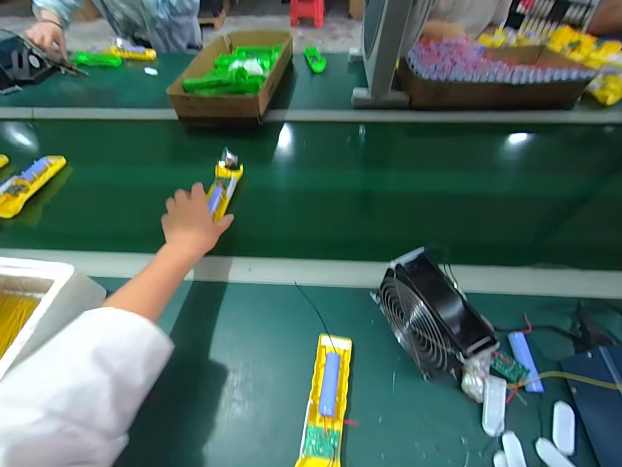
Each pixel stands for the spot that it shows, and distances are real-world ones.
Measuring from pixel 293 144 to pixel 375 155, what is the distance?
24.3cm

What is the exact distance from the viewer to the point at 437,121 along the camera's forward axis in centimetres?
65.9

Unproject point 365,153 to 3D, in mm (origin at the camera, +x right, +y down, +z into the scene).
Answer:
(159, -230, 807)

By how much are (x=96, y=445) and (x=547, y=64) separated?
1.03 m

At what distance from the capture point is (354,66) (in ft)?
2.90

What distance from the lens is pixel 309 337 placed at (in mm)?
389

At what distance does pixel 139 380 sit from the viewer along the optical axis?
24.8cm

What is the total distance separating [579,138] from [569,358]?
3.636 ft

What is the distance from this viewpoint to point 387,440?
1.029ft

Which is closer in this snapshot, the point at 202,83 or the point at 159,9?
the point at 202,83

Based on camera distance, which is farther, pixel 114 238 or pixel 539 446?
pixel 114 238

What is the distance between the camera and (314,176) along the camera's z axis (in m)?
0.85

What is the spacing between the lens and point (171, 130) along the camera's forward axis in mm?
849

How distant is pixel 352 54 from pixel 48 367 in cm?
98.5

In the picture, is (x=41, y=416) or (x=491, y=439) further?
(x=491, y=439)

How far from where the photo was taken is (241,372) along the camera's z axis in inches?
14.23

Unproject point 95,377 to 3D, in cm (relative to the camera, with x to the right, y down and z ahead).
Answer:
(-17.0, 11.3, 22.0)

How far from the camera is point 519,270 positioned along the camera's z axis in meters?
0.43

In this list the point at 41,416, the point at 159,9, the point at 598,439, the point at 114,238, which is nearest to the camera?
the point at 41,416

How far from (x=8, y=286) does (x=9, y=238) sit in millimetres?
254

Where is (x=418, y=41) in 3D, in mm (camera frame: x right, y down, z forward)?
(292, -519, 755)

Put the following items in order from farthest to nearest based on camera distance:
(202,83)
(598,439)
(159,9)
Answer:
(159,9)
(202,83)
(598,439)

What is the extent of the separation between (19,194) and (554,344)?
91.6 centimetres
